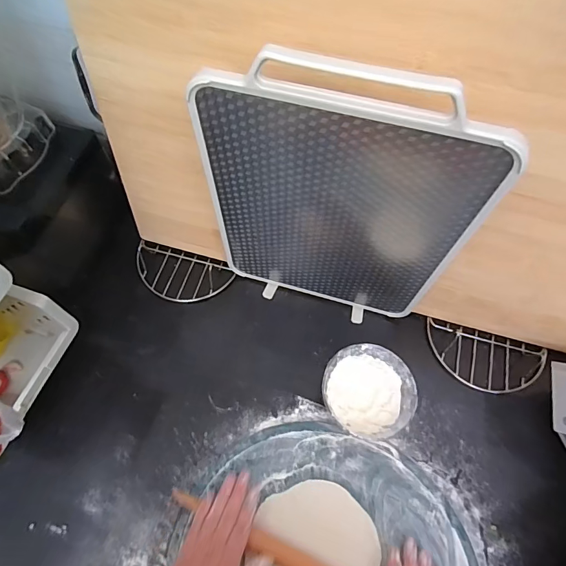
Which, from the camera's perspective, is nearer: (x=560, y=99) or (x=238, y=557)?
(x=560, y=99)

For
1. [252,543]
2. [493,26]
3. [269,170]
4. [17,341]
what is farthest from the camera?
[17,341]

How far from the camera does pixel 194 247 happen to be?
24.76 inches

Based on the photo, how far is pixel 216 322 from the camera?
0.597m

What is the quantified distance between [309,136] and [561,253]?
33.5 centimetres

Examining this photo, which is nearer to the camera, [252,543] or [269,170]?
[269,170]

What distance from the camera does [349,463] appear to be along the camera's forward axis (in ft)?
1.646

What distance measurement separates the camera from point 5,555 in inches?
18.22

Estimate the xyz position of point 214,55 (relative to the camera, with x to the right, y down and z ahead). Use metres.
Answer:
(-0.069, -0.230, 0.388)

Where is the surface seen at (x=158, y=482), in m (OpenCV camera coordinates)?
(-0.161, 0.259, 0.496)

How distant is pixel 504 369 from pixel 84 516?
604 millimetres

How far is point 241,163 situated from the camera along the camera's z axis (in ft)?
1.275

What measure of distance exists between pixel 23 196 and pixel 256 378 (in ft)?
1.293

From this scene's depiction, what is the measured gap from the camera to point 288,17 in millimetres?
345

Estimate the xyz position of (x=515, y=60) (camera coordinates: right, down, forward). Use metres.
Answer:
(0.190, -0.182, 0.314)

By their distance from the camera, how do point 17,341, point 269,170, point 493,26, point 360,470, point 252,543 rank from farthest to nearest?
point 17,341, point 360,470, point 252,543, point 269,170, point 493,26

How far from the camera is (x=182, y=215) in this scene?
58.9 centimetres

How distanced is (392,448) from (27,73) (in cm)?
66.9

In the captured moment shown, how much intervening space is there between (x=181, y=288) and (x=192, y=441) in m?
0.235

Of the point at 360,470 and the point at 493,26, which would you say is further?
the point at 360,470

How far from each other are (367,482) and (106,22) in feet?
1.970

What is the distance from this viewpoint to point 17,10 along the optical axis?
16.95 inches

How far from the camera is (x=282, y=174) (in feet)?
1.269
